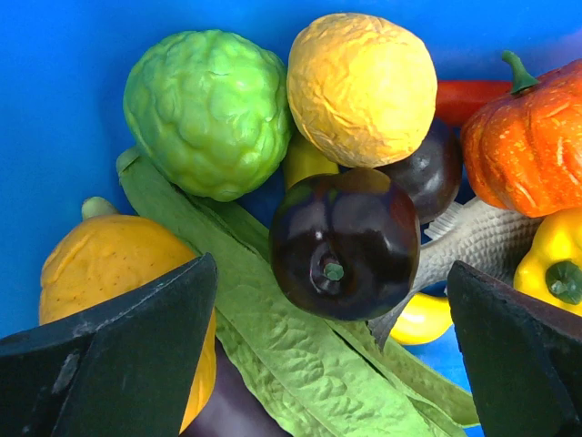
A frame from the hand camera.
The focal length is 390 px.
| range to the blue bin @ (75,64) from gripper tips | 5.3 inches |
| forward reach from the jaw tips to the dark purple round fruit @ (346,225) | 0.3 inches |
